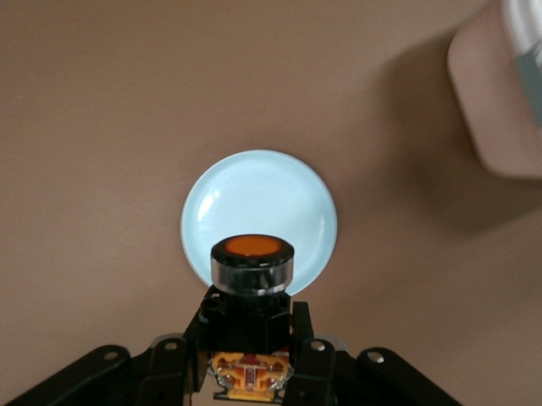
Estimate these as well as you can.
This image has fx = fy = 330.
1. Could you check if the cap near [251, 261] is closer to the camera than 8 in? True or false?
true
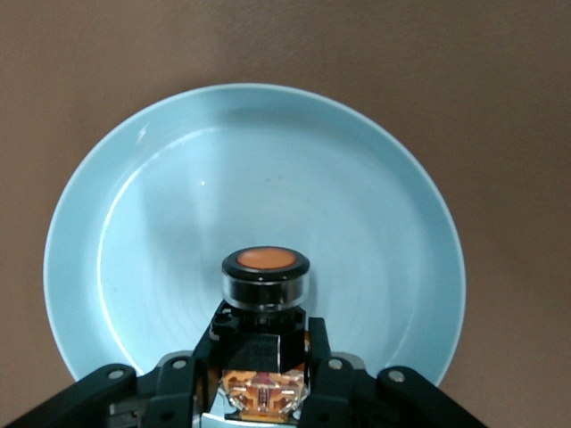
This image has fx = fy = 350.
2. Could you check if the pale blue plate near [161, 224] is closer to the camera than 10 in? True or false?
true
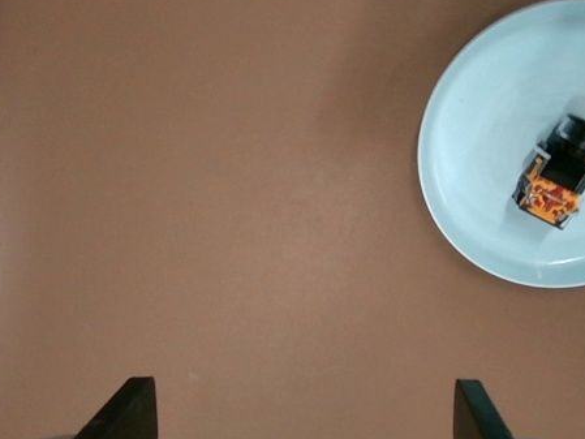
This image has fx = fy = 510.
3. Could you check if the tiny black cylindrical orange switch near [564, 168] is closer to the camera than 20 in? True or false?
true
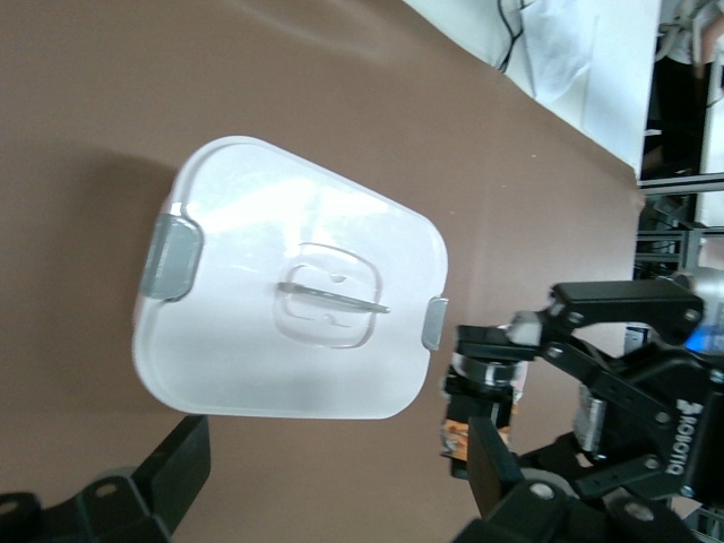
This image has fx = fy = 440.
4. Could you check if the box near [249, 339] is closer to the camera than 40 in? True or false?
true
